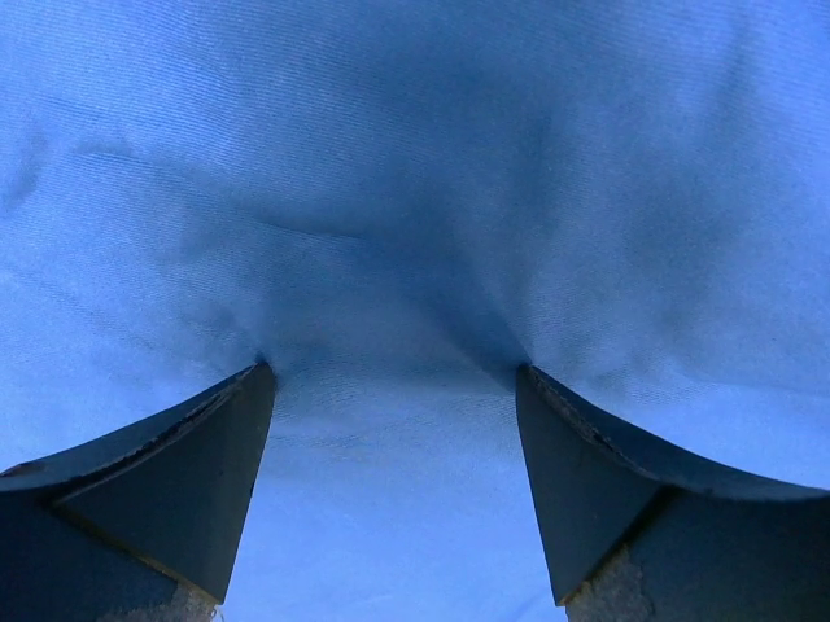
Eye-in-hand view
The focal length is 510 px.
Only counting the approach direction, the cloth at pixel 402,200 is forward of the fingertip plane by 0.4 in.
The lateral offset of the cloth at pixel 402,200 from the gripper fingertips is 0.1 in to the right.
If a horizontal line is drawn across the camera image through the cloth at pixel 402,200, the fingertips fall below it.
